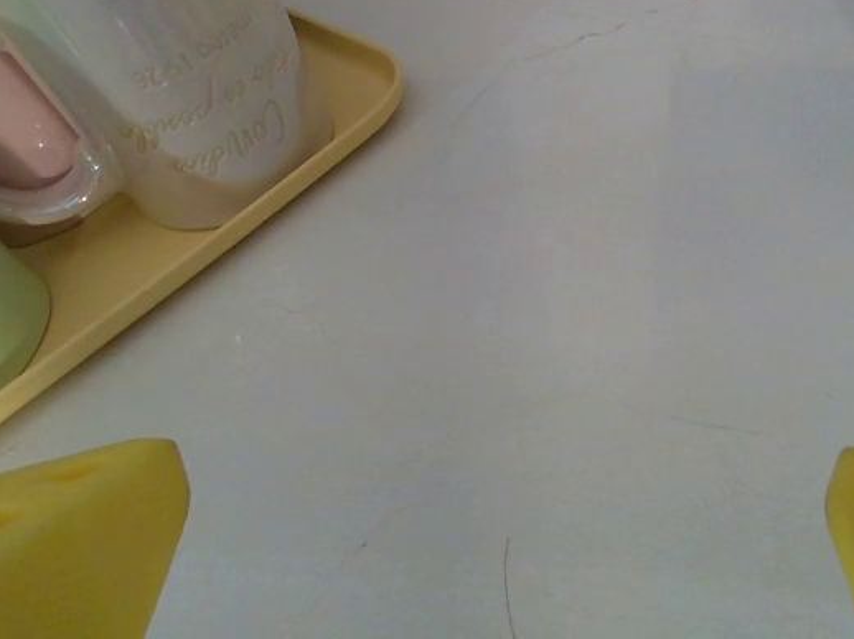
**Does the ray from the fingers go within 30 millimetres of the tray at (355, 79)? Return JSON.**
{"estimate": false}

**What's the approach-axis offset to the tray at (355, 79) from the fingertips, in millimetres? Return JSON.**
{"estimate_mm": 230}

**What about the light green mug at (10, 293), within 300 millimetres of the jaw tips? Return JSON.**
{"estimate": true}

